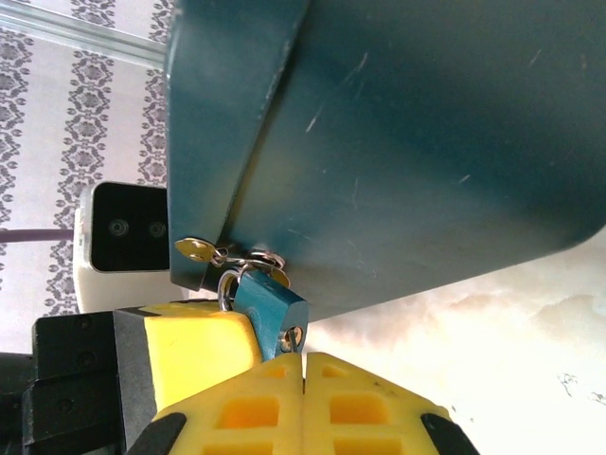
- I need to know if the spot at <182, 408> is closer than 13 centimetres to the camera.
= yes
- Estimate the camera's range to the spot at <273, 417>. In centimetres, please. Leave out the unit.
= 7.2
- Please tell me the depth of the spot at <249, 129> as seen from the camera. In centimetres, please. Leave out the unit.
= 6.5
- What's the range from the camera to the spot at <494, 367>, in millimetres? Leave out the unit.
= 148
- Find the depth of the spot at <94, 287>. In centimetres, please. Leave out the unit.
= 17.7
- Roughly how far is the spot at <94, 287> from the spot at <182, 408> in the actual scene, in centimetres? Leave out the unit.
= 13.6
